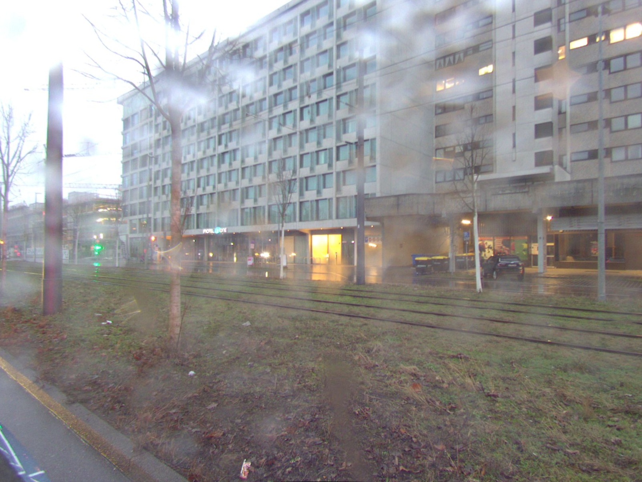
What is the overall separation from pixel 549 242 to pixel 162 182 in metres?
61.2

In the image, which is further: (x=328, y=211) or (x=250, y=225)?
(x=250, y=225)

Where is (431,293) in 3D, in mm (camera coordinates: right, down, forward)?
(3876, 1755, 13967)

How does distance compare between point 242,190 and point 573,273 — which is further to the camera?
point 242,190

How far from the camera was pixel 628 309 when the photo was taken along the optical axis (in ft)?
31.2

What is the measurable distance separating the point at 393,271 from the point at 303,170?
1802 cm

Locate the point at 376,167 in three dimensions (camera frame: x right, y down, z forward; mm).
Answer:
(5681, -7344, 40966)

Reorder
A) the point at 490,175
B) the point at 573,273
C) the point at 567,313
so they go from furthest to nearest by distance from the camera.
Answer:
1. the point at 490,175
2. the point at 573,273
3. the point at 567,313

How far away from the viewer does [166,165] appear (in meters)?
70.3

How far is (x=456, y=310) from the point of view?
366 inches

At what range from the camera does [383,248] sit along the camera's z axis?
40568 mm

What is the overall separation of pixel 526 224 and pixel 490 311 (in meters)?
31.9

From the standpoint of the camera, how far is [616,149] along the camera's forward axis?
37602mm

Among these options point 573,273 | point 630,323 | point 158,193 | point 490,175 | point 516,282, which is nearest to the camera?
point 630,323

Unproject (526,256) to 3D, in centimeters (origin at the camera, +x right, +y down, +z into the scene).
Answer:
(1899, 139, 3695)

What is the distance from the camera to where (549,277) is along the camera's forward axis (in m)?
27.4

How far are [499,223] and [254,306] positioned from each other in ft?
113

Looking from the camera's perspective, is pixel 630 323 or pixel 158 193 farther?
pixel 158 193

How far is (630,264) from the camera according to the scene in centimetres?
3188

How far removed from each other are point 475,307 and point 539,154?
119 feet

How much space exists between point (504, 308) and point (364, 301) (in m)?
3.51

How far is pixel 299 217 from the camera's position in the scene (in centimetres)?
4838

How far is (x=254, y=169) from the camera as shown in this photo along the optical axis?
5471 cm
